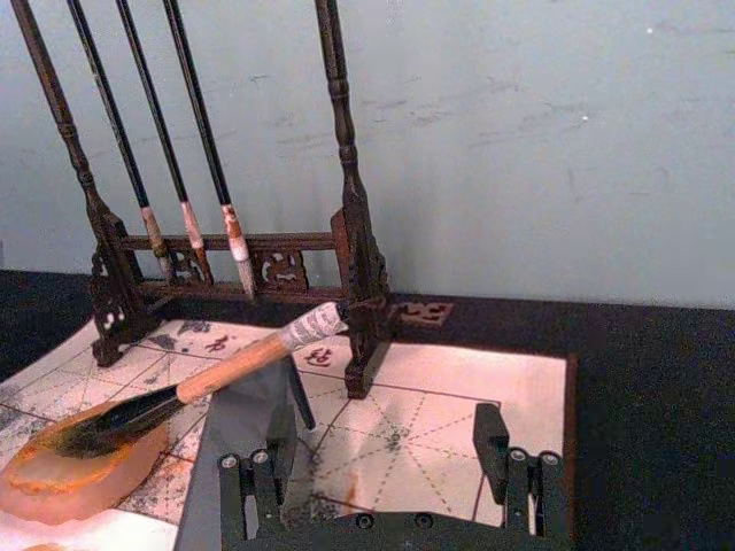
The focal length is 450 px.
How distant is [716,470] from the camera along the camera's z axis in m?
0.231

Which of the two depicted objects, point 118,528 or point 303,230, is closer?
point 118,528

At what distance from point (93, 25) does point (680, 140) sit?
54.4 cm

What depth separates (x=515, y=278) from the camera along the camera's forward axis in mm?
408

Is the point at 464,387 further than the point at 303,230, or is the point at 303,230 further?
the point at 303,230

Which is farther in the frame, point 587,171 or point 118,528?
point 587,171

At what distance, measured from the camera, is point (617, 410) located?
0.276 m

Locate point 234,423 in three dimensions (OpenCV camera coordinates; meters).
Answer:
(-0.065, 0.074, 0.226)

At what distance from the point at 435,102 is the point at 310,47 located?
11.9 centimetres

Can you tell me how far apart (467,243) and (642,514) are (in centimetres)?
24.6

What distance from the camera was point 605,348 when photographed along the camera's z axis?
328 mm

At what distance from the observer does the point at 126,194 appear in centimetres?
55.5

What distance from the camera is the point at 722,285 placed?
34.5cm

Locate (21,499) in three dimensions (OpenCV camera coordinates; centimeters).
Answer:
(-19.9, 13.0, 26.1)

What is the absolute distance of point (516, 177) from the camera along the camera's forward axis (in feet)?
1.210

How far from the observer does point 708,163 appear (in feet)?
1.032

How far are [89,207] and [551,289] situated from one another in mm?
412

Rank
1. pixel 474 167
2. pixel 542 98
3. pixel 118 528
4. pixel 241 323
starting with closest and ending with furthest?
pixel 118 528
pixel 542 98
pixel 474 167
pixel 241 323

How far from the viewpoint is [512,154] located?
1.188 ft

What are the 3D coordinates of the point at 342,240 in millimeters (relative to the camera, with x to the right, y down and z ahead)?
(-15, -25, 319)

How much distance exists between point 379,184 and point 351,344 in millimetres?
171

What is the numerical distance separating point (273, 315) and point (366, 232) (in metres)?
0.175

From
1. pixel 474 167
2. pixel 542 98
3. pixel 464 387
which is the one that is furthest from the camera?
pixel 474 167
